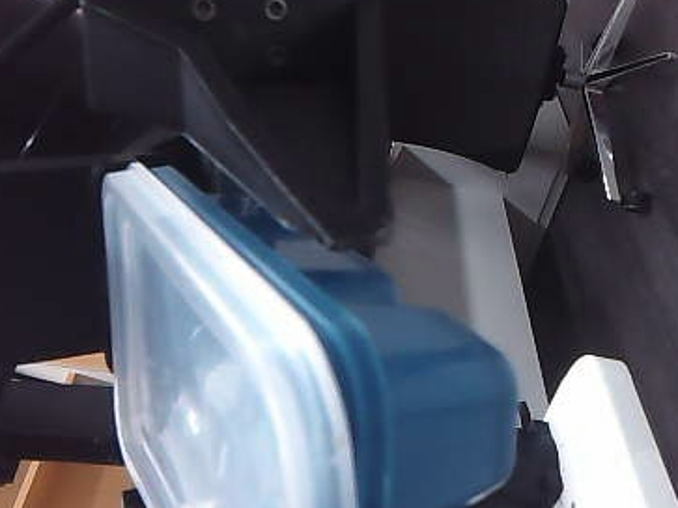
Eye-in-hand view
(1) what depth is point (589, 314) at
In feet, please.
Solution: 7.8 ft
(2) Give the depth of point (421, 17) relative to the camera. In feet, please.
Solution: 6.6 ft
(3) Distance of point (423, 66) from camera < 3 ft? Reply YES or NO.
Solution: NO
